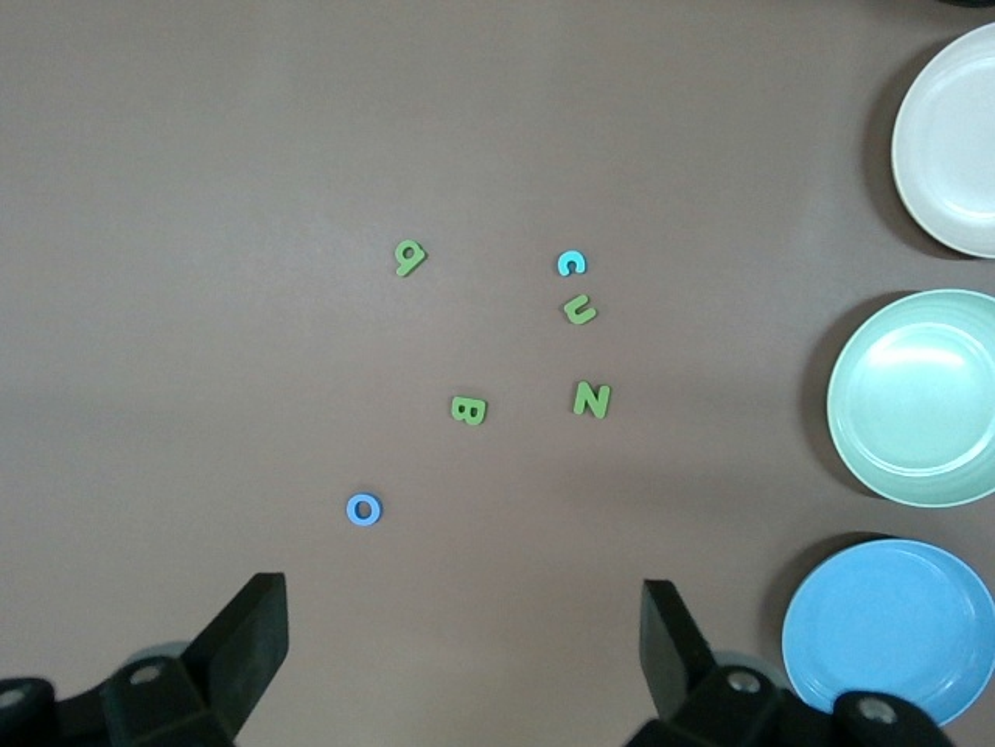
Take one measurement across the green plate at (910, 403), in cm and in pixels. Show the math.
Actual size: about 19.1 cm
Opposite edges: (911, 296), (911, 505)
Size in the image = 505 - 296 = 209 px
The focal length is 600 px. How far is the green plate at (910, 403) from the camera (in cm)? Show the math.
Distance = focal length * actual size / size in the image = 600 * 19.1 / 209 = 54.8 cm
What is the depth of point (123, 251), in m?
0.582
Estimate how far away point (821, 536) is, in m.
0.581
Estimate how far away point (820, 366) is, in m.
0.565
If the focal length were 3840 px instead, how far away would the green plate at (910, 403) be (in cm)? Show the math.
Distance = focal length * actual size / size in the image = 3840 * 19.1 / 209 = 350.9 cm
